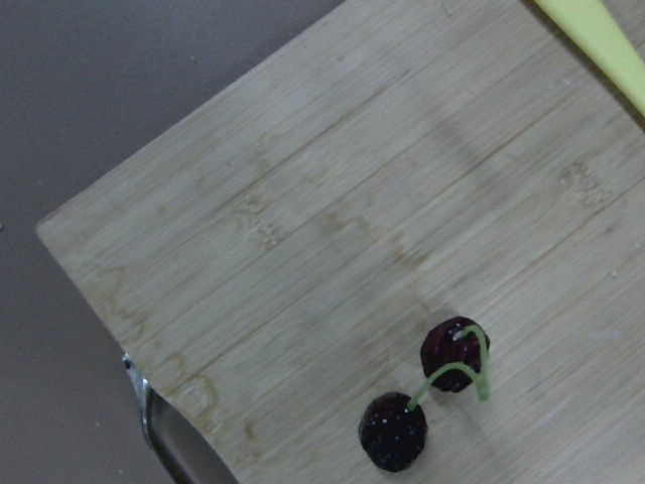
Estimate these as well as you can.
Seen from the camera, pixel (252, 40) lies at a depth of 203 millimetres.
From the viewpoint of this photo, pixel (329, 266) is 184 millimetres away.
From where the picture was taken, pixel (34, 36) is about 201 millimetres away.
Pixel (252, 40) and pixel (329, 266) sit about 104 millimetres from each other.
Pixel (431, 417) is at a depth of 183 millimetres.
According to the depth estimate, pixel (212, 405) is 182 millimetres from the camera.
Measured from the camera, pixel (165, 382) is 182 millimetres away.
